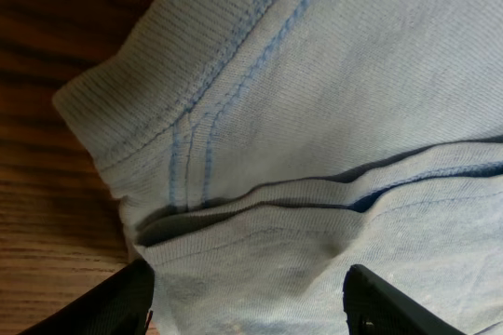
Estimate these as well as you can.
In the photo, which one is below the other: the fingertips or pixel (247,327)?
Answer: Pixel (247,327)
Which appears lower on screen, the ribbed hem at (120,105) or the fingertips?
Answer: The fingertips
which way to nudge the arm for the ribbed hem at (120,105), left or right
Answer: Left
